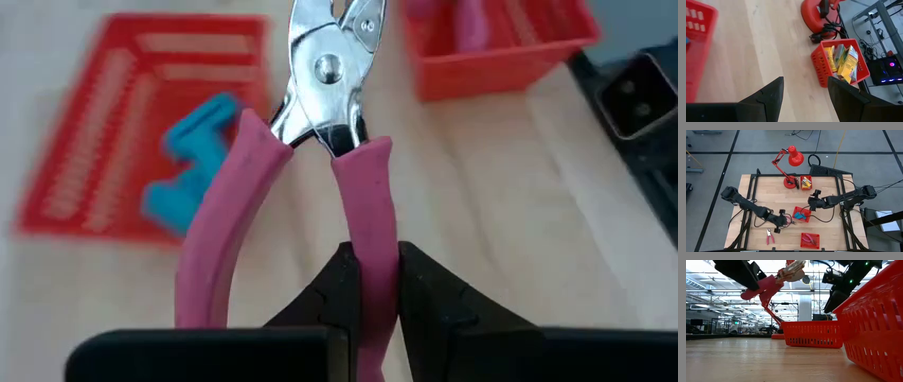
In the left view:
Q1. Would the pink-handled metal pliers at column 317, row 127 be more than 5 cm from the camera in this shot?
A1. Yes.

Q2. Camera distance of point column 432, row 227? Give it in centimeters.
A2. 22.4 cm.

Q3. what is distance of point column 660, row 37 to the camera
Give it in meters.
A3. 0.272 m.

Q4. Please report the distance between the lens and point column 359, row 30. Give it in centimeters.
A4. 8.5 cm.

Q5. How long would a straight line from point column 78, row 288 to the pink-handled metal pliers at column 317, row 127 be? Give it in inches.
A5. 8.8 in.

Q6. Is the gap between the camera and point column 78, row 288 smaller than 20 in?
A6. Yes.

